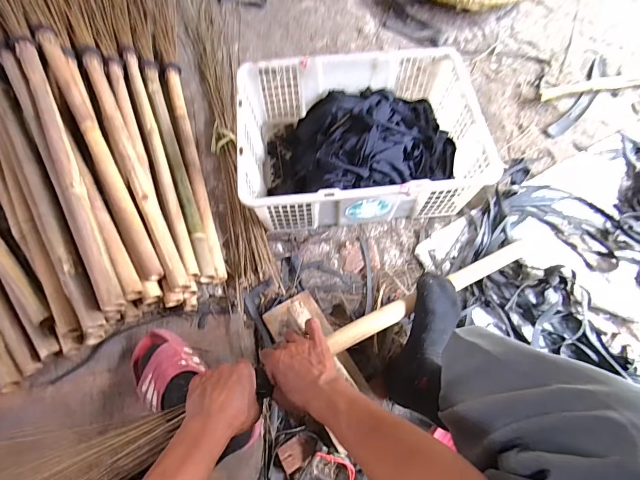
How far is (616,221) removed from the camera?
2.419ft

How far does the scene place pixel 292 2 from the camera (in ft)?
3.383

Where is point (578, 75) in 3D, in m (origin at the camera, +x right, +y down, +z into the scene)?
(0.658, -0.416, 0.901)

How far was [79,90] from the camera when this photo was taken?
2.450 ft

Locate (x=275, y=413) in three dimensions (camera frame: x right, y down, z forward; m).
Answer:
(-0.077, 0.302, 0.631)

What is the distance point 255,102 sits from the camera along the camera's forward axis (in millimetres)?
808

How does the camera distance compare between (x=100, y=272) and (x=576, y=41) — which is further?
(x=576, y=41)

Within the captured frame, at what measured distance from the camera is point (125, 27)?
92.6 centimetres

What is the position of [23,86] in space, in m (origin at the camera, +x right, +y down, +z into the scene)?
(-0.574, -0.298, 0.717)

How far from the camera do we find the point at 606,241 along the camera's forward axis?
74.5 cm

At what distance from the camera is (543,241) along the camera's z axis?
2.409 feet

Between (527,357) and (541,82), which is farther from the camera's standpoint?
(541,82)

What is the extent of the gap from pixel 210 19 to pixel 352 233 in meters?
0.766

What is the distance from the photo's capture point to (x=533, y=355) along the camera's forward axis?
368 millimetres

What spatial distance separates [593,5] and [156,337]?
136.5 centimetres

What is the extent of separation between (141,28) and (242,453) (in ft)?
3.373

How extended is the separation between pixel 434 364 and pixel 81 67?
3.055ft

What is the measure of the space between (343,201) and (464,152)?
283 millimetres

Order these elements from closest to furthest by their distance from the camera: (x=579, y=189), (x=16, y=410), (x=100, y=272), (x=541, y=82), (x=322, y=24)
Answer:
(x=100, y=272) < (x=16, y=410) < (x=579, y=189) < (x=541, y=82) < (x=322, y=24)

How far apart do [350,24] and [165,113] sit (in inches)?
21.95

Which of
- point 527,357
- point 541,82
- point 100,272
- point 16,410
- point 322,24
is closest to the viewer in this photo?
point 527,357

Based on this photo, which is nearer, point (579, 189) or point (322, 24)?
point (579, 189)

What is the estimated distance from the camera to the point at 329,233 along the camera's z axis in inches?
30.36
